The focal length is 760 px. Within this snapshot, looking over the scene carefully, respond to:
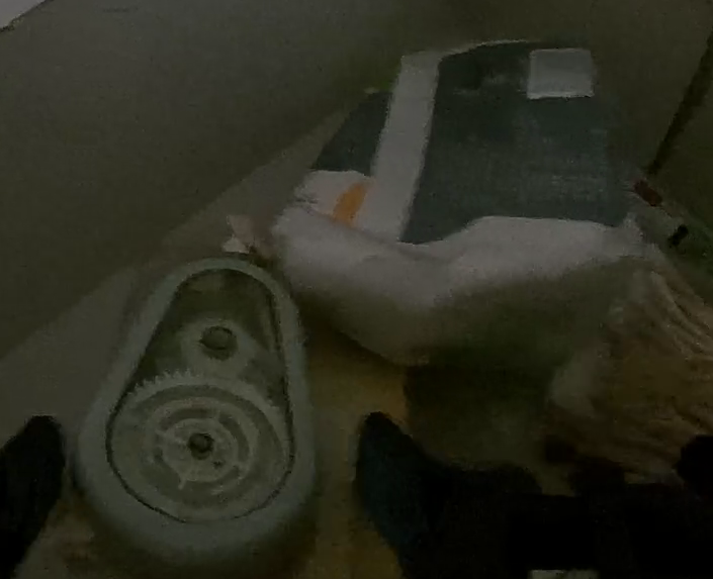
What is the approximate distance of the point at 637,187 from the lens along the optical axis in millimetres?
243

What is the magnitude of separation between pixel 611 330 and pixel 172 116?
0.14 m

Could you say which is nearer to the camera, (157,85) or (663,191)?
(157,85)

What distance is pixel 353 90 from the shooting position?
0.889 ft

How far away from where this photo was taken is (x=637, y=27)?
0.733ft

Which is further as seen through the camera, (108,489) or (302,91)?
(302,91)

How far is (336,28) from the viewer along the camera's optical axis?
0.783 feet

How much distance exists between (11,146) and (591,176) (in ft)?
0.47

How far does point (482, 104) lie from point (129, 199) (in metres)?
0.11

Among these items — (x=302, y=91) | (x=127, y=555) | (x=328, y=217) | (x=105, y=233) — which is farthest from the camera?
(x=302, y=91)

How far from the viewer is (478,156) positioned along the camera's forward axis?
0.622 feet

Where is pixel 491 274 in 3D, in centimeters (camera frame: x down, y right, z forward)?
(-0.3, 3.0, 16.5)

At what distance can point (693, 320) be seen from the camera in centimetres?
18.9

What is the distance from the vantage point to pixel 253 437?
5.72 inches

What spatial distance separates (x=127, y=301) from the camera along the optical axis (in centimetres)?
23.7

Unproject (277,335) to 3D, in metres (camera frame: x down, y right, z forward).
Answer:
(0.010, -0.017, 0.168)

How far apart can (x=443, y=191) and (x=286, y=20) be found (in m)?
0.08
